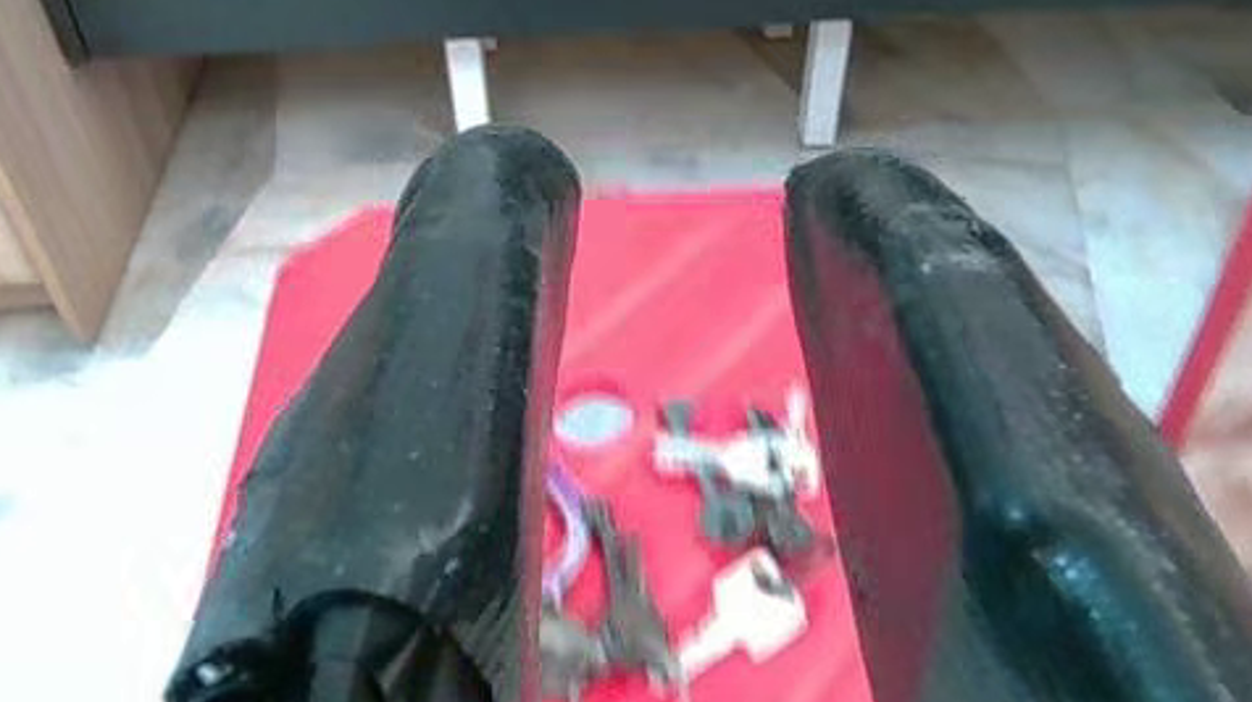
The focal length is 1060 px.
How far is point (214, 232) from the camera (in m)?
1.123
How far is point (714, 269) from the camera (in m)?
0.443
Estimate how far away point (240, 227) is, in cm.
112.7
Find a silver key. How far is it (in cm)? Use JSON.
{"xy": [758, 616], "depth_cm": 31.8}
